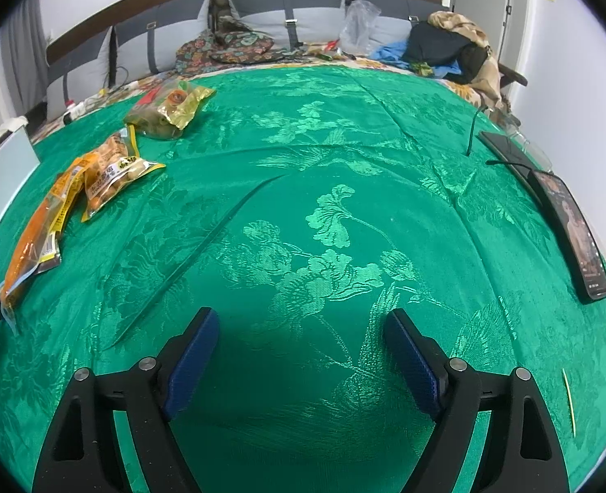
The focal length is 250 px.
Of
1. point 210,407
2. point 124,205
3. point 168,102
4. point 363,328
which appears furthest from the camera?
point 168,102

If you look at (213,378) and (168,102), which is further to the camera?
(168,102)

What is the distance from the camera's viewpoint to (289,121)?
243mm

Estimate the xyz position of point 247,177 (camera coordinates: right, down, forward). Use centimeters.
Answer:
(-4.2, -5.2, 18.2)

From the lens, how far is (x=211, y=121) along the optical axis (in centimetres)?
25.2

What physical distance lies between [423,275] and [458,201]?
0.085m

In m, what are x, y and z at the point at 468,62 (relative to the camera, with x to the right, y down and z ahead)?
(0.716, -0.788, 0.690)

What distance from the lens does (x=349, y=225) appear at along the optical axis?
15.2cm

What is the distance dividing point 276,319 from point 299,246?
4.5 centimetres

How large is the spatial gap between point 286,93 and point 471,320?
339 millimetres

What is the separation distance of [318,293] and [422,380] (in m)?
0.068

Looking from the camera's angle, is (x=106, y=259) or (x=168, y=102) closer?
(x=106, y=259)

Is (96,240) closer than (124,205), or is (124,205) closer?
(96,240)

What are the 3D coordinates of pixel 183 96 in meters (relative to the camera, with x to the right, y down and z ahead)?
(-0.126, -0.160, 0.213)

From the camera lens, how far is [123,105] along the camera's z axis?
36.4 centimetres

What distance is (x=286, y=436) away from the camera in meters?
0.084

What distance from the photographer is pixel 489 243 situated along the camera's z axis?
145 mm

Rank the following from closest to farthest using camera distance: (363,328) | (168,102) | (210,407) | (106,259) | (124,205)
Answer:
1. (210,407)
2. (363,328)
3. (106,259)
4. (124,205)
5. (168,102)

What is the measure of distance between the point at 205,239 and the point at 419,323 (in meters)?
0.130

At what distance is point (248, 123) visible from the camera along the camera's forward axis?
242 mm

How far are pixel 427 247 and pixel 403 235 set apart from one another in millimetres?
17

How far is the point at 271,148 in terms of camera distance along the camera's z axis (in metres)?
0.207

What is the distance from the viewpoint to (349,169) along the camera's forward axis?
0.616ft
